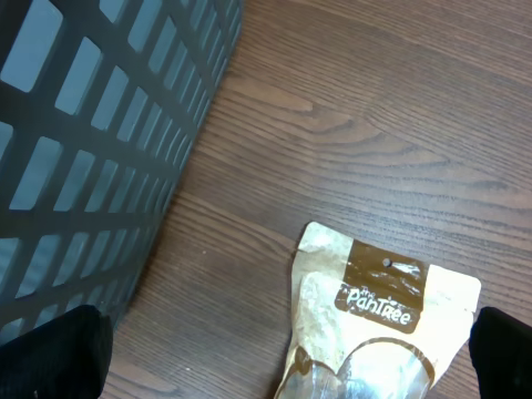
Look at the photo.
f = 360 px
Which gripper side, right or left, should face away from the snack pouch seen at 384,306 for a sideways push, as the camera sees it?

Left.

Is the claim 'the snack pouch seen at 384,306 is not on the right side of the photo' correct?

No.

